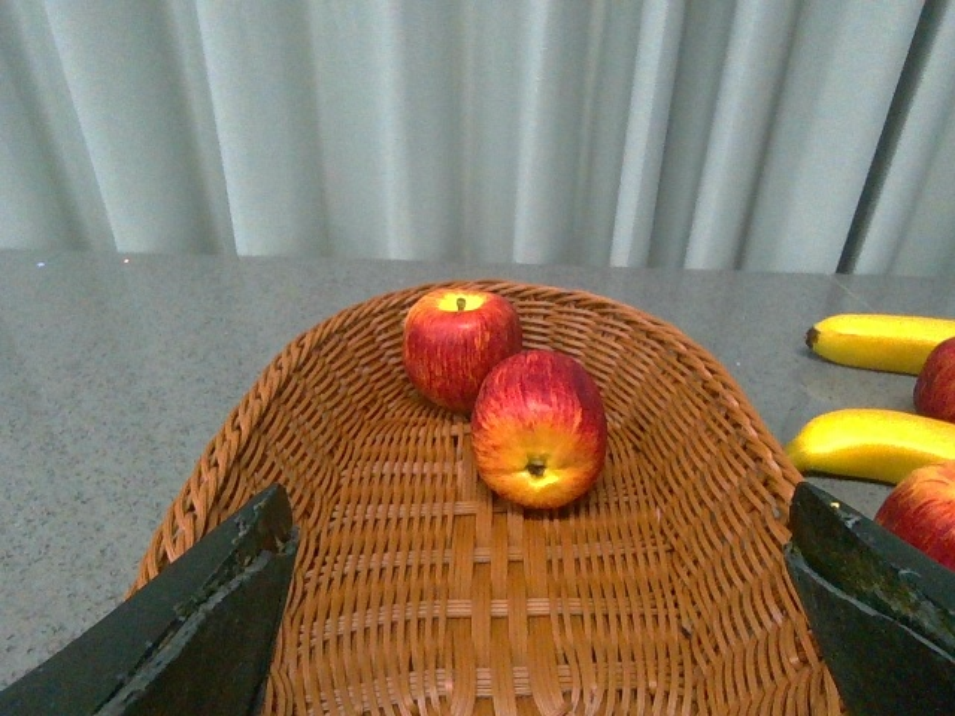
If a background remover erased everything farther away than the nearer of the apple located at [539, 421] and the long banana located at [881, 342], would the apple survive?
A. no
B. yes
B. yes
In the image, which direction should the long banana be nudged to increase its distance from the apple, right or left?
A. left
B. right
B. right
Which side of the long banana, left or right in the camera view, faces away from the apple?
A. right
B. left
A. right
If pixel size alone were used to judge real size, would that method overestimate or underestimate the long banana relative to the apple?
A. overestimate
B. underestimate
B. underestimate
